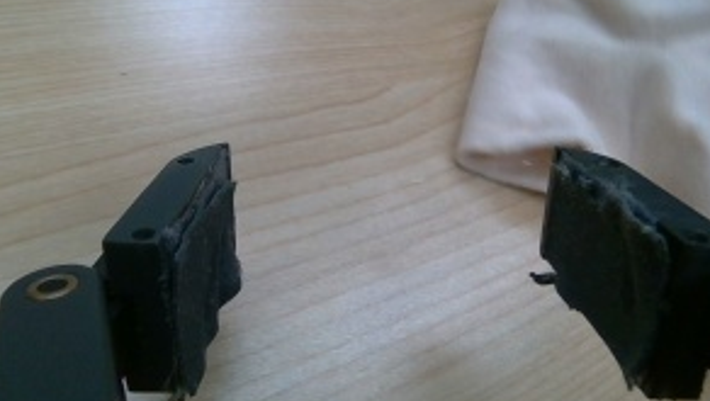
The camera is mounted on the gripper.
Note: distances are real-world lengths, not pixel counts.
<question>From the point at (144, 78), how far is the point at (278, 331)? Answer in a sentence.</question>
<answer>The 3D distance between the point at (144, 78) and the point at (278, 331) comes to 0.082 meters.</answer>
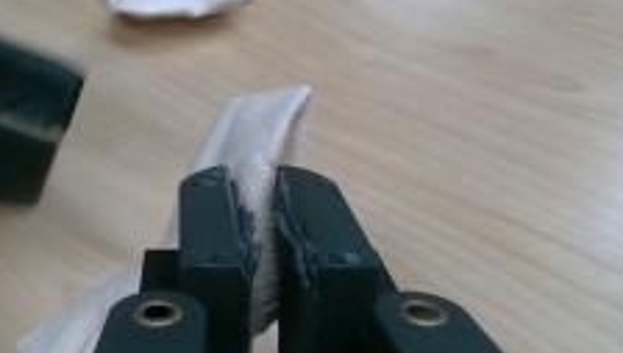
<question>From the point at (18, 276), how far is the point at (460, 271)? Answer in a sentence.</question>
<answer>The 3D distance between the point at (18, 276) and the point at (460, 271) comes to 0.158 meters.</answer>
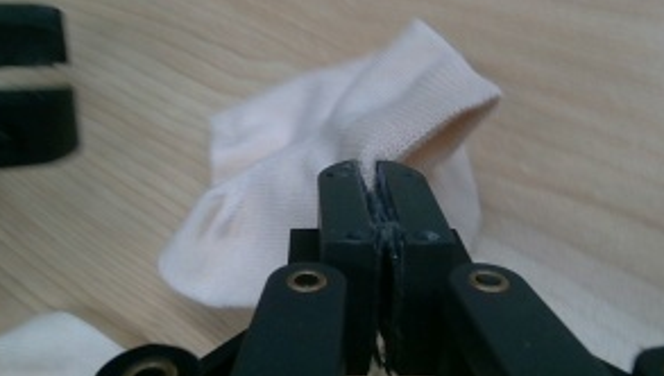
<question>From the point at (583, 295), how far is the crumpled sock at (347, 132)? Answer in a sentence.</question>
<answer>The 3D distance between the point at (583, 295) and the crumpled sock at (347, 132) comes to 0.075 meters.</answer>
